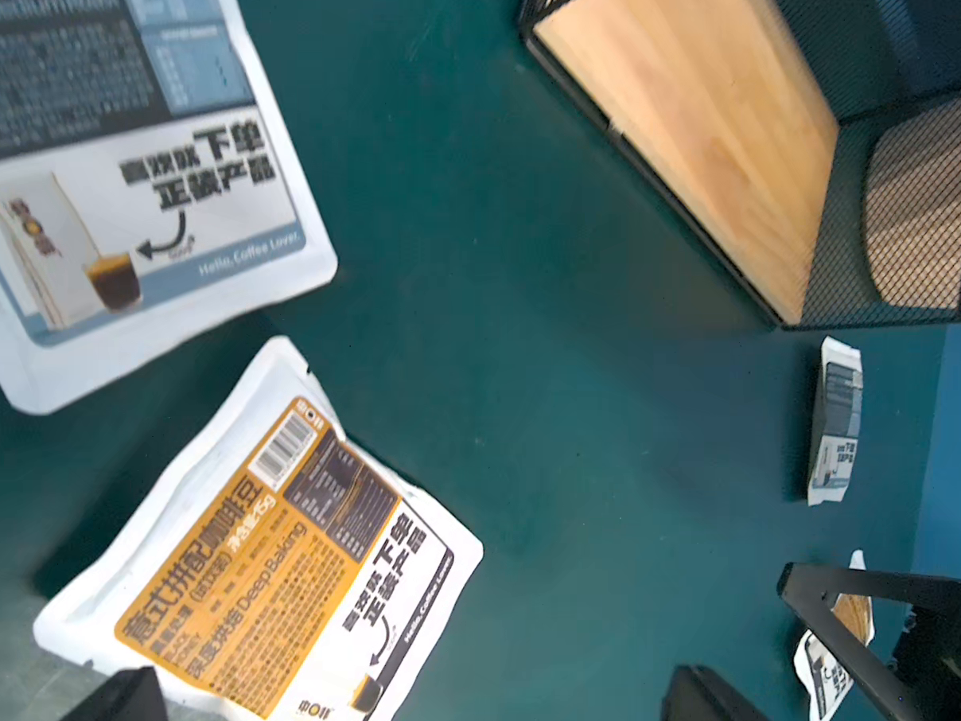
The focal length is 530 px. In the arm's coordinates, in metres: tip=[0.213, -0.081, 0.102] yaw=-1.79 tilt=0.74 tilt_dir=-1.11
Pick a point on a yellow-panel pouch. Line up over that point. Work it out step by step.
Yellow-panel pouch: pixel (270, 566)
Going straight down, the gripper lands at: (260, 533)
Gap right in the picture ≈ 0.003 m
Gap up in the picture ≈ -0.010 m
Picture right, in the arm's axes = (cos(yaw), sin(yaw)) = (cos(-1.79), sin(-1.79)) = (-0.217, -0.976)
Picture up, in the arm's axes = (-sin(yaw), cos(yaw)) = (0.976, -0.217)
Move = gap right × picture right + gap up × picture up = 0.003 × (-0.217, -0.976) + (-0.010) × (0.976, -0.217) = (-0.010, -0.001) m
Goal = tip + move = (0.213, -0.081) + (-0.010, -0.001) = (0.203, -0.082) m
Distance to move = √((-0.010)² + (-0.001)²) = 0.010 m
Lined up before moving (within 0.02 m)? 0.010 < 0.02, so yes
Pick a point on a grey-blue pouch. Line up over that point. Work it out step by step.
Grey-blue pouch: pixel (48, 104)
Going straight down, the gripper lands at: (260, 533)
Gap right in the picture ≈ -0.051 m
Gap up in the picture ≈ 0.109 m
Picture right, in the arm's axes = (cos(yaw), sin(yaw)) = (cos(-1.79), sin(-1.79)) = (-0.217, -0.976)
Picture up, in the arm's axes = (-sin(yaw), cos(yaw)) = (0.976, -0.217)
Move = gap right × picture right + gap up × picture up = -0.051 × (-0.217, -0.976) + 0.109 × (0.976, -0.217) = (0.117, 0.026) m
Goal = tip + move = (0.213, -0.081) + (0.117, 0.026) = (0.330, -0.055) m
Distance to move = √(0.117² + 0.026²) = 0.120 m
Lined up before moving (within 0.02 m)? 0.120 ≥ 0.02, so no
